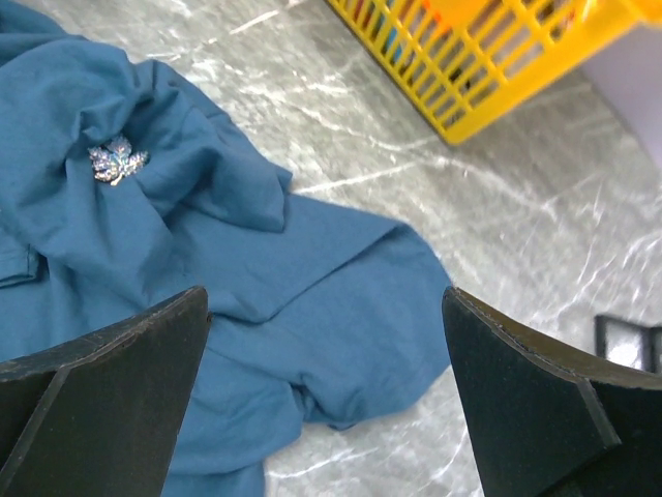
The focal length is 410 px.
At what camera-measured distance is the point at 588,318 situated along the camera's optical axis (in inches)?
17.03

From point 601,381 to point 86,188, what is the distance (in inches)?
12.35

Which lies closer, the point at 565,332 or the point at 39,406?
the point at 39,406

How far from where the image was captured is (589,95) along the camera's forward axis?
527 millimetres

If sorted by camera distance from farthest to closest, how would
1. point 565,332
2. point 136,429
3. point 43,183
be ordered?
point 565,332 > point 43,183 > point 136,429

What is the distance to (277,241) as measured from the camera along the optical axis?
1.157 ft

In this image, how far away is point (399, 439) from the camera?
34.5 centimetres

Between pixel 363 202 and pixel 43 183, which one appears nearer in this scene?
pixel 43 183

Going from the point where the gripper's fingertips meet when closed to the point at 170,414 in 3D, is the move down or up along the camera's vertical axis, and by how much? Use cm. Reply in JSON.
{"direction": "down", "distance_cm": 3.0}

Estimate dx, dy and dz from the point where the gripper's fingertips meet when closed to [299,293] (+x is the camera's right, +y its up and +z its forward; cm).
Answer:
(-2.8, -2.2, 19.9)

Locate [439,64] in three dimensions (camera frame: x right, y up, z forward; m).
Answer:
(0.092, 0.165, 0.369)

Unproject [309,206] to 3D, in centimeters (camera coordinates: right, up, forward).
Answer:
(-2.6, 3.6, 36.9)

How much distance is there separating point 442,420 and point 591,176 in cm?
34.7

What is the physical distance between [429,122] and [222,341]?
310 millimetres

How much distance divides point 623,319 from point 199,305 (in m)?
0.469

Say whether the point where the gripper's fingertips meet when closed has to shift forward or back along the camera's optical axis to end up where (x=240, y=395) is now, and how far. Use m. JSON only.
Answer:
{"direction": "forward", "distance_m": 0.152}

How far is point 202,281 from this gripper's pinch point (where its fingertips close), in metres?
0.198

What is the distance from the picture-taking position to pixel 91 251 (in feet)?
0.866

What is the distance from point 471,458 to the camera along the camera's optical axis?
358 mm

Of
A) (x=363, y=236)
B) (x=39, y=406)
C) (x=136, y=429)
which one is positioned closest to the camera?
(x=39, y=406)

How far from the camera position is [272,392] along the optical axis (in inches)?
11.97

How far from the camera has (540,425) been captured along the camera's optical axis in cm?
7.7

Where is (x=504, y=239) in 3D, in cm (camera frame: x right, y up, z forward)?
(17.5, 0.7, 42.9)

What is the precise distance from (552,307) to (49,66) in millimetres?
490

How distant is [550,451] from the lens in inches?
2.88

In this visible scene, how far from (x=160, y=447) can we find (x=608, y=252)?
1.669 feet

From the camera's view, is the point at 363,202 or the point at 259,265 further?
the point at 363,202
